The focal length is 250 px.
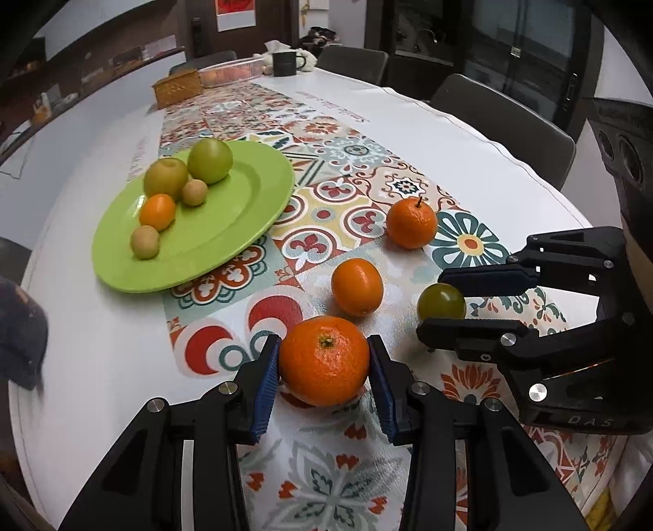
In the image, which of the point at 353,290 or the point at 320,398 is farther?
the point at 353,290

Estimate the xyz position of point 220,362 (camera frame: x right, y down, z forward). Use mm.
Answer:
(-63, 52, 138)

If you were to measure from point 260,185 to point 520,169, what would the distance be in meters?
0.43

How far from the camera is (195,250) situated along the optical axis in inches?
6.77

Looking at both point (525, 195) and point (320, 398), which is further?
point (525, 195)

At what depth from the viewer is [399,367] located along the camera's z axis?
9.1 cm

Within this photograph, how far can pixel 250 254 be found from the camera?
185mm

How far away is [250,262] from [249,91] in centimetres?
60.4

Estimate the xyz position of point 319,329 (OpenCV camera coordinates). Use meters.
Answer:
(-0.002, 0.021, 0.104)

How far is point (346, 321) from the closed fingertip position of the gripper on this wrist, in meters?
0.03

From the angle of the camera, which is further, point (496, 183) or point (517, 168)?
point (517, 168)

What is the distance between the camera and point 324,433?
11.7cm

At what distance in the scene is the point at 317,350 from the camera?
0.319 ft

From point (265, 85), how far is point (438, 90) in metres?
0.47

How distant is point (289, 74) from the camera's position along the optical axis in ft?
2.12

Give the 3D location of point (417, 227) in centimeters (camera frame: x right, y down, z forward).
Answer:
(6.6, -3.6, 16.8)

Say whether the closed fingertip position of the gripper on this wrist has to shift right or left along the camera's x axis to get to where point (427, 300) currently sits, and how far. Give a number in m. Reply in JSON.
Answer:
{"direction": "right", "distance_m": 0.054}

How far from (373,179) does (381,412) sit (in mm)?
226

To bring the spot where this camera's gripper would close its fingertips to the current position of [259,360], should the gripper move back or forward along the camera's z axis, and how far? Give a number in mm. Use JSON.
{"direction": "back", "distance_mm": 35}

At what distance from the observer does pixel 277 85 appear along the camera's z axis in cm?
55.1

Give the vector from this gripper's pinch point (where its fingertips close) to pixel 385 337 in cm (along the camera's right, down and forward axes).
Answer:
(3.8, 0.2, 1.9)

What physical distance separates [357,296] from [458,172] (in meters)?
0.25

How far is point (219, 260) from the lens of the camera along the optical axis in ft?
0.51

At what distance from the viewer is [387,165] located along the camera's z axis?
0.27 m

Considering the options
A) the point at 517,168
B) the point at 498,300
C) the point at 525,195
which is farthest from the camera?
the point at 517,168

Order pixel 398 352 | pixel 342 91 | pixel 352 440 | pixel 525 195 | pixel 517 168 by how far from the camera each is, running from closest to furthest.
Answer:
pixel 352 440 < pixel 398 352 < pixel 525 195 < pixel 517 168 < pixel 342 91

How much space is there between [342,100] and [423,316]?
19.92 inches
